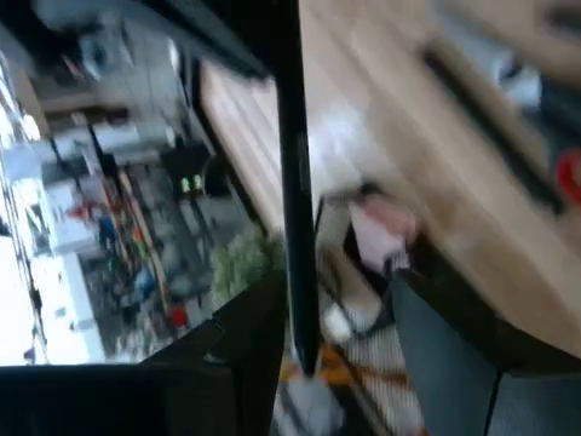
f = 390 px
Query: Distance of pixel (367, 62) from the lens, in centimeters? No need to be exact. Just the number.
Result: 32
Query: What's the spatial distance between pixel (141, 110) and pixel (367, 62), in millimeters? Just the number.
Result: 4970
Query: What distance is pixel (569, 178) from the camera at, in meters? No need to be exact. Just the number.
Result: 0.20
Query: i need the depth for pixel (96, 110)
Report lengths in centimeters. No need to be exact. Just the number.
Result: 470
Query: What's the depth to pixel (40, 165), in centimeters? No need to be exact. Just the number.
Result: 414
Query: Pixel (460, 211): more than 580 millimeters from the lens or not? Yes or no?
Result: no
